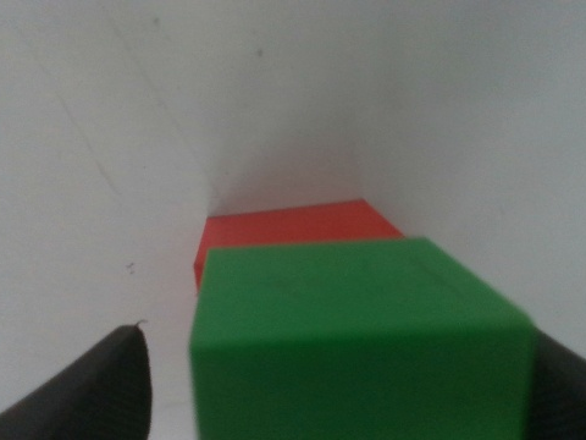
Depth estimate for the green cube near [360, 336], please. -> 8.5 centimeters
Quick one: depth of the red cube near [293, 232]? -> 16.3 centimeters
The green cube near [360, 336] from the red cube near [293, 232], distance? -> 8.1 centimeters
